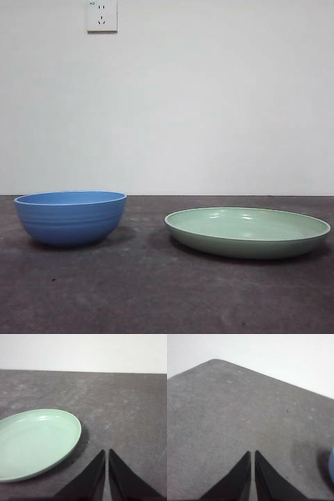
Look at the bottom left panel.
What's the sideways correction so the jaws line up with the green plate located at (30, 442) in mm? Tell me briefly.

Looks like 152 millimetres to the left.

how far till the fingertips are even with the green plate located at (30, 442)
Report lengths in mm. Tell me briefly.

Looks like 174 millimetres.

